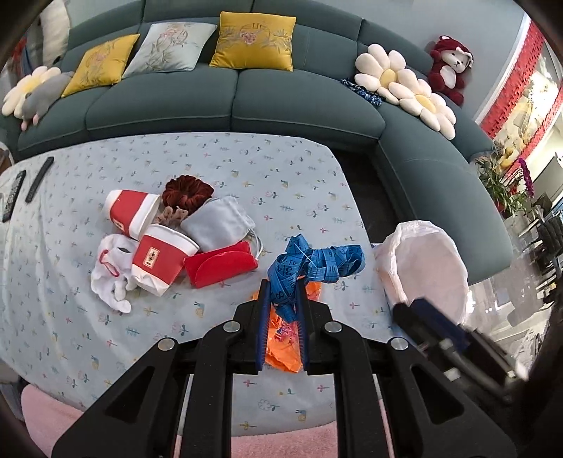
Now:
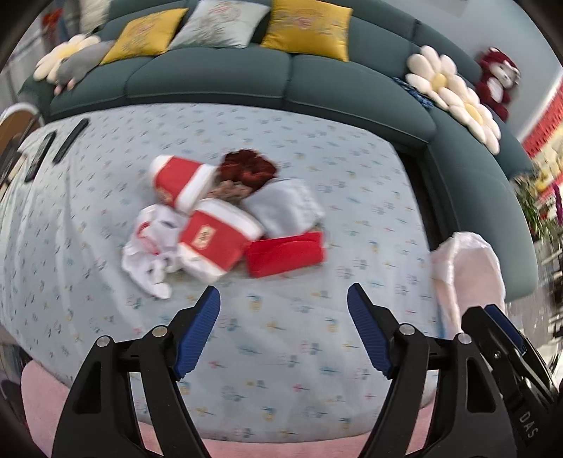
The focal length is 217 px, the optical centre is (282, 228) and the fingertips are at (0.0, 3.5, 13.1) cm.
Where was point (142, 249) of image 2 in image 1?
[105, 273]
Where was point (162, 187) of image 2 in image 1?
[115, 218]
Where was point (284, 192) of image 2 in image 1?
[216, 210]
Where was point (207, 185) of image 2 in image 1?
[153, 212]
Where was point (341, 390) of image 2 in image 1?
[290, 383]
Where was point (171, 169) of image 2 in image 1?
[122, 202]
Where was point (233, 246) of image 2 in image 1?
[175, 263]
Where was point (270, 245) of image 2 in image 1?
[204, 258]
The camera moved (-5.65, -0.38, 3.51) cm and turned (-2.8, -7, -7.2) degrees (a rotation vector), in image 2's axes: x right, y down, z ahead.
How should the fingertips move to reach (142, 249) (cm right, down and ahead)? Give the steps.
In image 1: (105, 273)
Lens distortion: too large to triangulate
Depth by eye ~ 22.6 cm
Right of the camera ~ -17.1 cm
Down from the camera ~ 2.6 cm
Offset = (right, down, depth) - fingertips = (-17.1, 2.6, 22.6) - (0.0, 3.5, 13.1) = (-17.1, -0.9, 9.5) cm
If I closed now, would that point be between the fingertips? no
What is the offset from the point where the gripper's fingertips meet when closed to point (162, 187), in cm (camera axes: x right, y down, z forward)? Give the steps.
In image 1: (115, 218)
Lens distortion: too large to triangulate
Depth by eye ~ 25.5 cm
Right of the camera ~ -16.1 cm
Down from the camera ~ -5.5 cm
Offset = (right, down, depth) - fingertips = (-16.1, -5.5, 25.5) - (0.0, 3.5, 13.1) = (-16.1, -9.0, 12.4) cm
If I closed now, would that point be between the fingertips? no
